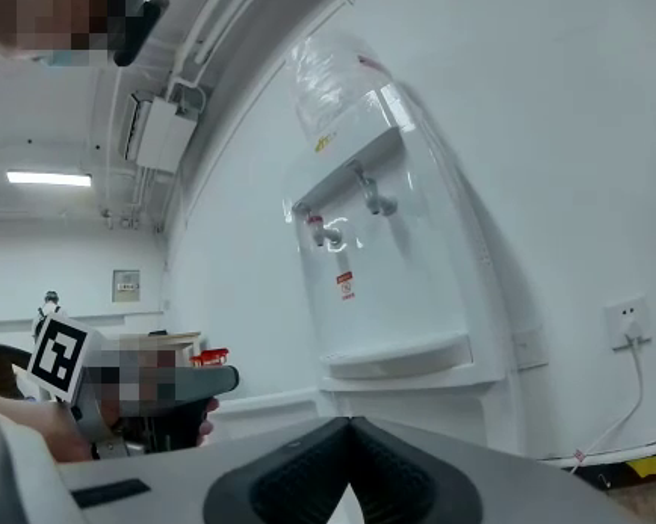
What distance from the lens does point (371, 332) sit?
33.1cm

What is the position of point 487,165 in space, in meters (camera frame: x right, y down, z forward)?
(0.366, -0.244, 0.460)

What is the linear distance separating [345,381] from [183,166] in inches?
144.78

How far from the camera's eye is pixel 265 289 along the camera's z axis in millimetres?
1087

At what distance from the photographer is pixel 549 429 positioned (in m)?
0.264

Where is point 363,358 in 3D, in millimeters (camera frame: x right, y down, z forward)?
(42, 116, 256)

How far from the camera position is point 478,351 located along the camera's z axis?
196 mm

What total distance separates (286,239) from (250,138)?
94.6 cm

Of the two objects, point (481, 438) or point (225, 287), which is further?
point (225, 287)

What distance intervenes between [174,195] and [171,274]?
47.19 inches

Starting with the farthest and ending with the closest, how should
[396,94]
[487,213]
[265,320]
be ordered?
[265,320] > [487,213] > [396,94]

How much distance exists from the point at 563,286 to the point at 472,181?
0.311m

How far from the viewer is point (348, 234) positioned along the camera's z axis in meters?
0.389

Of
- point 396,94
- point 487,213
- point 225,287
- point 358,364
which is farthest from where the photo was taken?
point 225,287

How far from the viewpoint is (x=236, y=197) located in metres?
1.477

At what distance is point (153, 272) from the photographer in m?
3.590

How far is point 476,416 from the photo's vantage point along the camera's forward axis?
31.7 centimetres

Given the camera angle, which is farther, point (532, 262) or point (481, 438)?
point (532, 262)

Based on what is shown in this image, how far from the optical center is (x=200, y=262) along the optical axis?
6.523 ft

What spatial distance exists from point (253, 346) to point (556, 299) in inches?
49.06

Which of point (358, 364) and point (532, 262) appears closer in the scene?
point (358, 364)

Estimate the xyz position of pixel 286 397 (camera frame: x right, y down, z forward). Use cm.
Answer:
(-8.2, 24.6, 37.3)

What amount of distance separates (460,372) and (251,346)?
45.39 inches
